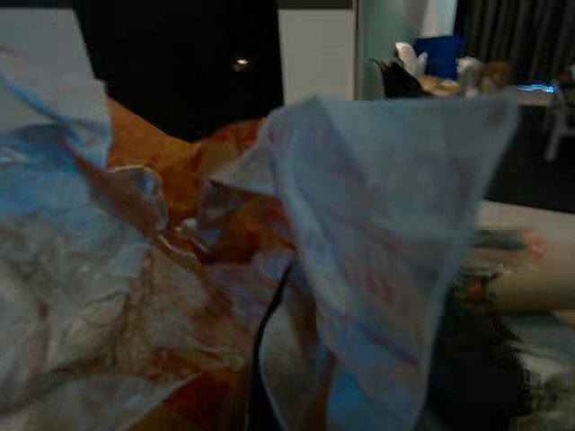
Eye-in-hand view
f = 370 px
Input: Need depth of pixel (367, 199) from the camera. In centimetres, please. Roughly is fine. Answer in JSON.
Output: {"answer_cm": 8}
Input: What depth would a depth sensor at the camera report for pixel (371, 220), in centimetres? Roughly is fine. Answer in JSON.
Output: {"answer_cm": 7}
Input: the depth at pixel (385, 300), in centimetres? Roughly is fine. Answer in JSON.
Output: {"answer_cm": 7}
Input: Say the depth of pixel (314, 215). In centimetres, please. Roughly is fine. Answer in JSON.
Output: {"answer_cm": 8}
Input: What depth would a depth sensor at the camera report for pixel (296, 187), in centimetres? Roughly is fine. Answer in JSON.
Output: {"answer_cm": 9}
